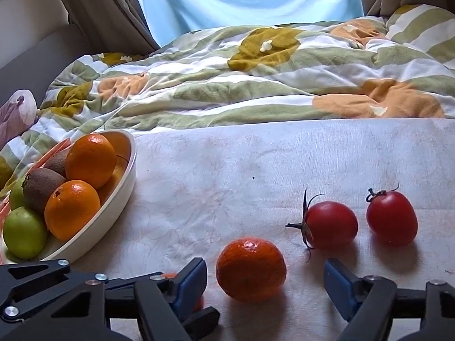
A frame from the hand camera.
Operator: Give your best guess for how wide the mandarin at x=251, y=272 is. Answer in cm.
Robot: 3.7 centimeters
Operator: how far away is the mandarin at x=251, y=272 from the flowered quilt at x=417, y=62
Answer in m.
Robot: 0.707 meters
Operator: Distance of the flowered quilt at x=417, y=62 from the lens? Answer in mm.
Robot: 604 millimeters
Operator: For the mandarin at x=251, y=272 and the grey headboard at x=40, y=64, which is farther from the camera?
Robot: the grey headboard
